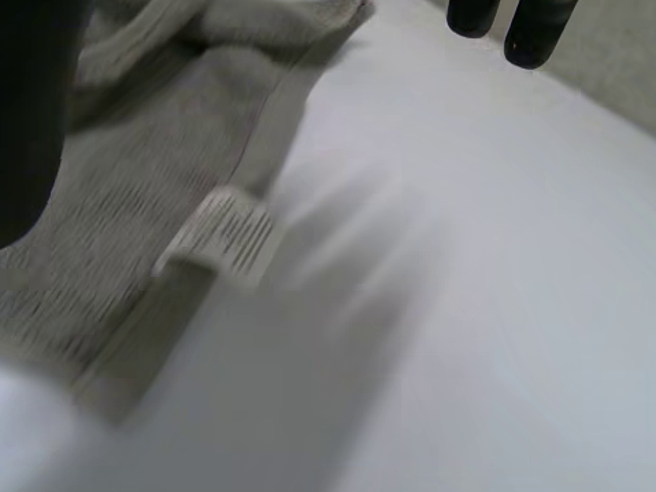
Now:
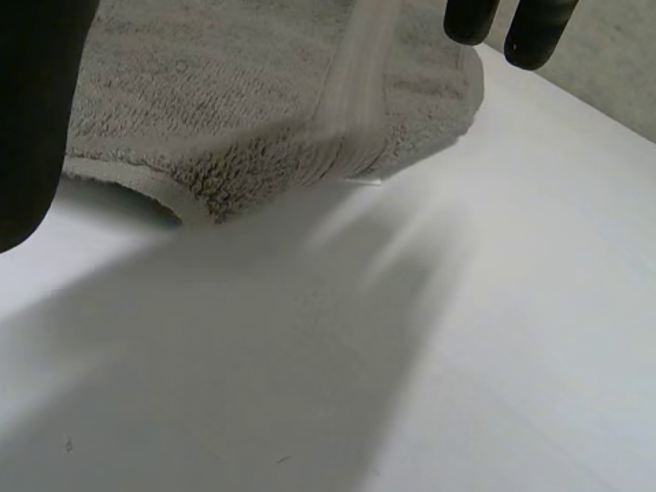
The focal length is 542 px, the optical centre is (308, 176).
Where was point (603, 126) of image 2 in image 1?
[609, 125]
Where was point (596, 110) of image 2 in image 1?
[604, 108]
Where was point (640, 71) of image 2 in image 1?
[646, 73]
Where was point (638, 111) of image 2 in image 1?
[644, 110]
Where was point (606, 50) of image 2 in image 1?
[615, 52]
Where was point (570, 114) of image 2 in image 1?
[579, 115]
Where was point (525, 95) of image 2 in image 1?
[536, 97]
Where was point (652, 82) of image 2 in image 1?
out of view
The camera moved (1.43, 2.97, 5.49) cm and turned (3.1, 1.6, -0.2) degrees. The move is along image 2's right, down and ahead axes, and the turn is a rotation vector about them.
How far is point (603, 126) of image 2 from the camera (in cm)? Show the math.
In image 1: (609, 125)
Lens distortion: small
Without the rotation = (609, 125) rotated by (-3.1, -1.6, 0.2) degrees = (589, 156)
Shift in y = 156 − 126 = 30 px
Pixels from centre = 156 − 176 = -20 px
Depth = (focal length × move down − pixels from centre × move ahead) / shift = (542 × 2.97 − (-20) × 5.49) / 30 = (1609.74 − (-109.8)) / 30 = 1719.54 / 30 = 57.3 cm
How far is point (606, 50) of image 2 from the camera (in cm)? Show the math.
In image 1: (615, 52)
Lens distortion: small
Without the rotation = (615, 52) rotated by (-3.1, -1.6, 0.2) degrees = (593, 85)
Shift in y = 85 − 50 = 35 px
Pixels from centre = 85 − 176 = -91 px
Depth = (focal length × move down − pixels from centre × move ahead) / shift = (542 × 2.97 − (-91) × 5.49) / 35 = (1609.74 − (-499.59)) / 35 = 2109.33 / 35 = 60.3 cm
